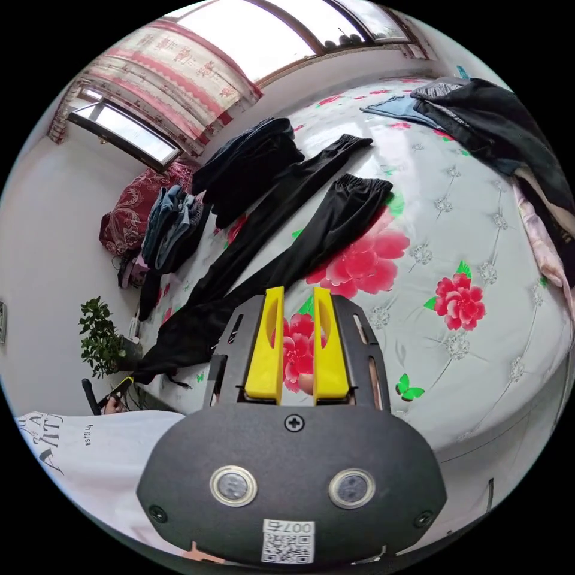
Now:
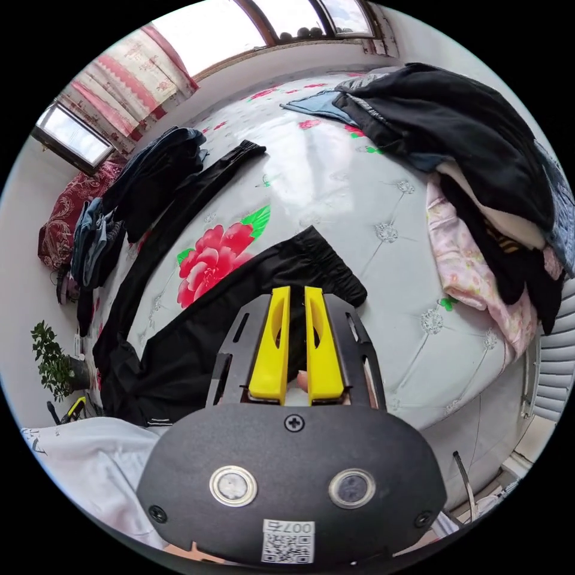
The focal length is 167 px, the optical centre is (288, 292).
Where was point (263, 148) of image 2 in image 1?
[369, 141]
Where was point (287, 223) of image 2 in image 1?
[424, 206]
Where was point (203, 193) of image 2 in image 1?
[316, 177]
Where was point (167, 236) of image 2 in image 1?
[275, 216]
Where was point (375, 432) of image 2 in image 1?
on the gripper
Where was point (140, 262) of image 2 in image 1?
[238, 242]
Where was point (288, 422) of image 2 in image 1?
on the gripper
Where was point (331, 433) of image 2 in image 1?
on the gripper
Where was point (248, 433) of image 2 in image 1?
on the gripper
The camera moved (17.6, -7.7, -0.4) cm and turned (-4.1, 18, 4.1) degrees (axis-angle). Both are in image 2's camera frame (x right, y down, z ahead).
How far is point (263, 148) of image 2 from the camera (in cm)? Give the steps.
Match in image 1: (369, 141)
Lens distortion: too large to triangulate
Depth by eye ≈ 39.9 cm
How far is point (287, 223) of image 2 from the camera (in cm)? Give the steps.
Match in image 1: (424, 206)
Lens distortion: too large to triangulate
Depth by eye ≈ 30.9 cm
